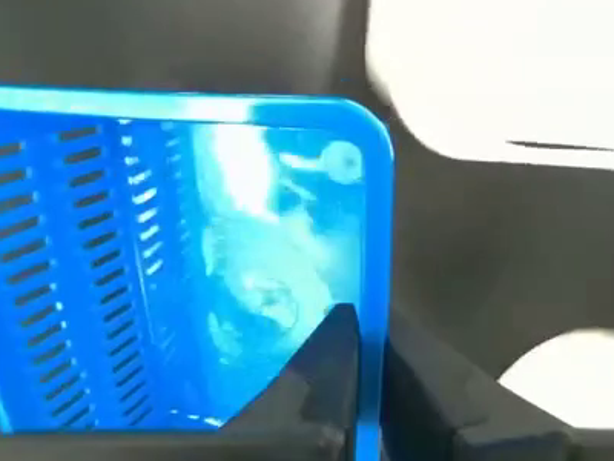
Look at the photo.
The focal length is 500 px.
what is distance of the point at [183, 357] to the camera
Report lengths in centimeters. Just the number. 20.0
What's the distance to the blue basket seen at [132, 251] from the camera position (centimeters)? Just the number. 17.7
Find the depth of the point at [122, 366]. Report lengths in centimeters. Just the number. 17.8
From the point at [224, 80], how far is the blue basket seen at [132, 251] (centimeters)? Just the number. 10.3
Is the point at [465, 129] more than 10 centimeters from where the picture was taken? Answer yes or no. Yes
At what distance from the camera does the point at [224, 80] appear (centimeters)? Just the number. 24.0
